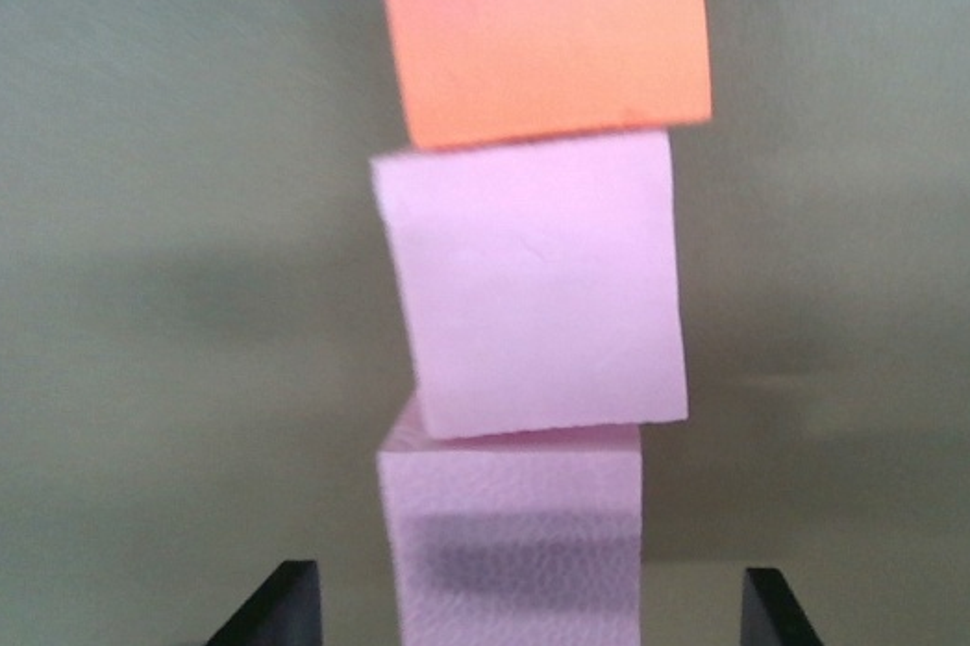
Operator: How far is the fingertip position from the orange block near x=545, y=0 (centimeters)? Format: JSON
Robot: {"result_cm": 12.7}
